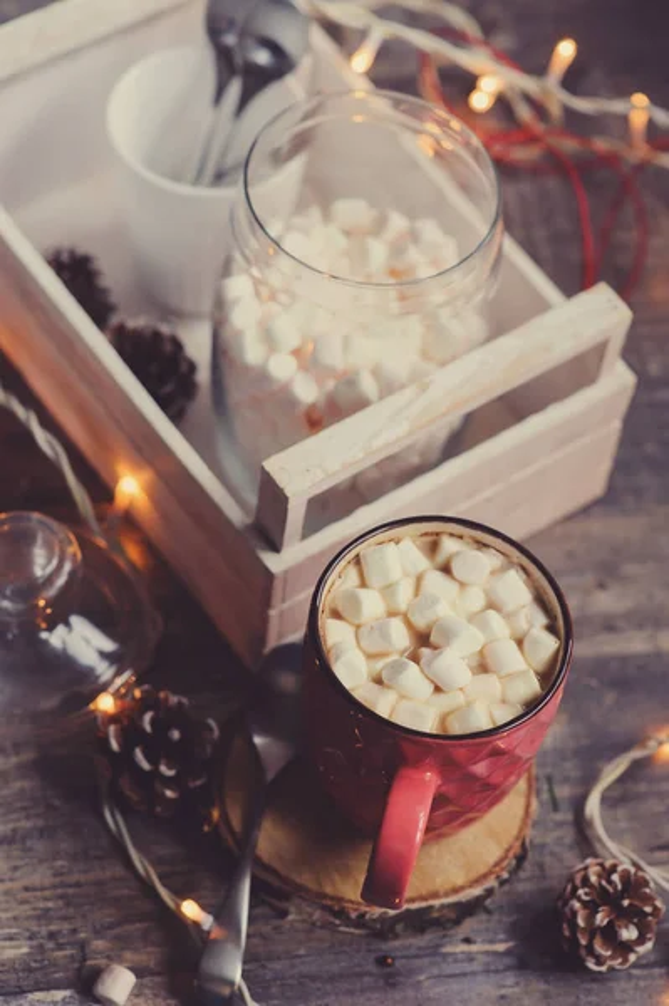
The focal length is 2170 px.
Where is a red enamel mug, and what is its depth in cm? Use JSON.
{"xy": [408, 758], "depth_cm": 71.3}
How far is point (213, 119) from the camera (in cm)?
87.5
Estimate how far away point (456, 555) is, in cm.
75.2
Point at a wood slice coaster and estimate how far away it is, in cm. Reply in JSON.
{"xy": [341, 854], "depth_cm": 77.4}
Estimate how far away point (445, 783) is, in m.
0.725
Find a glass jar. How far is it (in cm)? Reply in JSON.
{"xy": [351, 275], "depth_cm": 81.4}
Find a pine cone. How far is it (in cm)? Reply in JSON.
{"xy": [158, 755], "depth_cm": 78.7}
